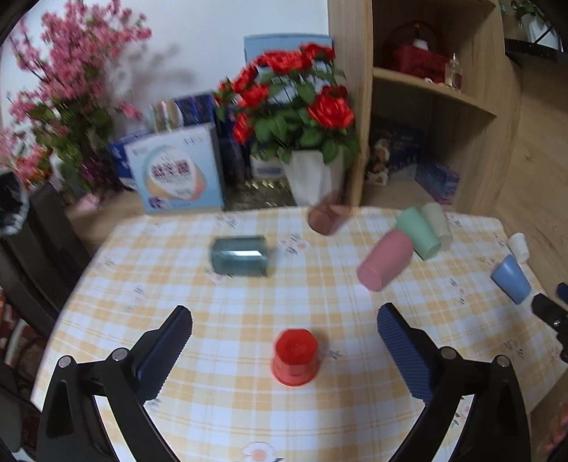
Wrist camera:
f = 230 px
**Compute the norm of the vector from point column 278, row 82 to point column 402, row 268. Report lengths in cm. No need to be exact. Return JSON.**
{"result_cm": 40}

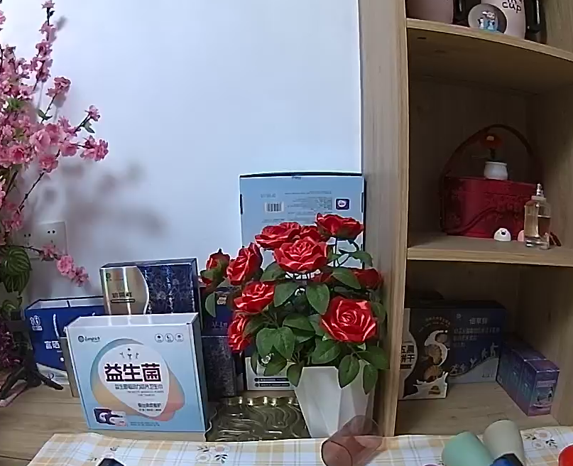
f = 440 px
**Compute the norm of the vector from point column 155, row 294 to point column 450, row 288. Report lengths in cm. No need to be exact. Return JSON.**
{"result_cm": 70}

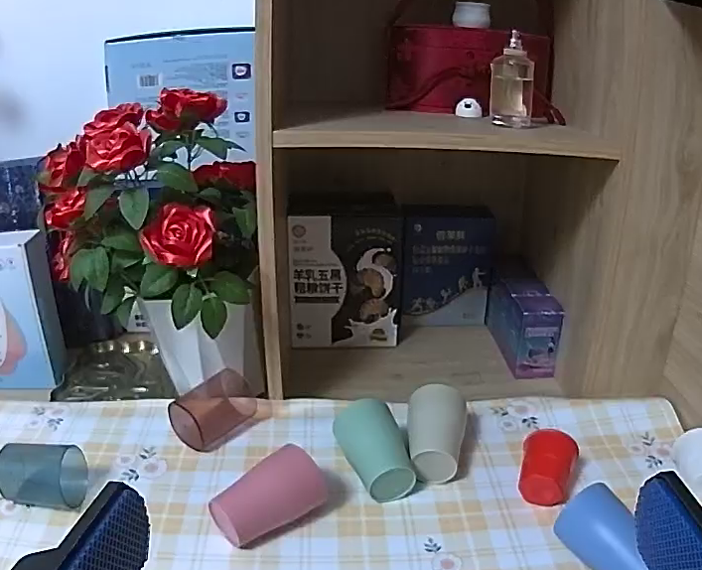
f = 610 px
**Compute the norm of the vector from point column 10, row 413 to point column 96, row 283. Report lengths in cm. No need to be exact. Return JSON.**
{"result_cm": 30}

